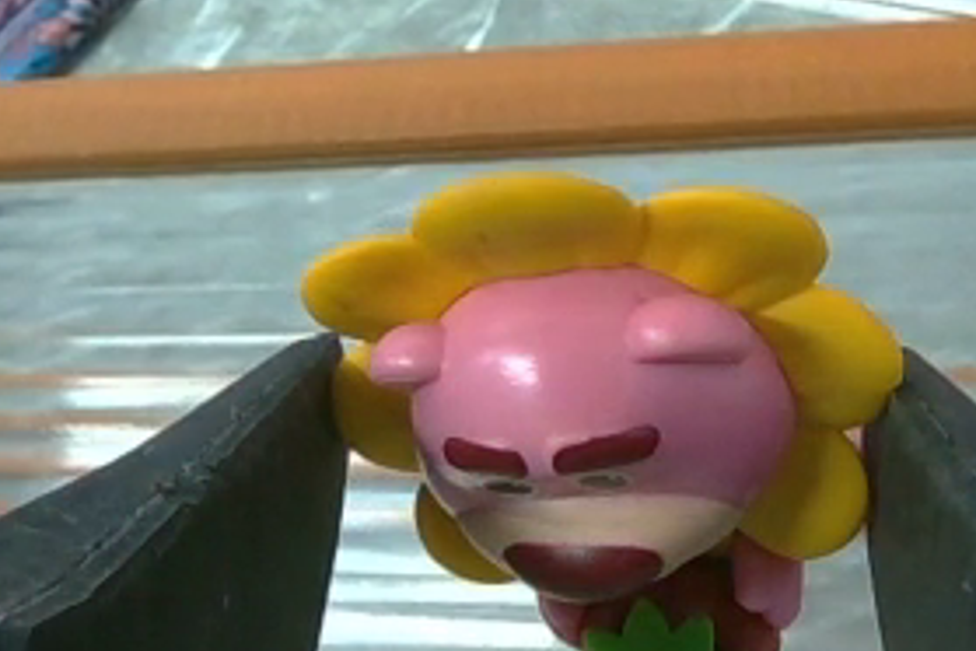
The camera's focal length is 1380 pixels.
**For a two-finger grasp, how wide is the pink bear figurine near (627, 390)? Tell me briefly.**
Looks like 0.048 m.

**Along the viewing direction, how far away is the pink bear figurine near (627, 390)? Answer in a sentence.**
It's about 0.117 m away.

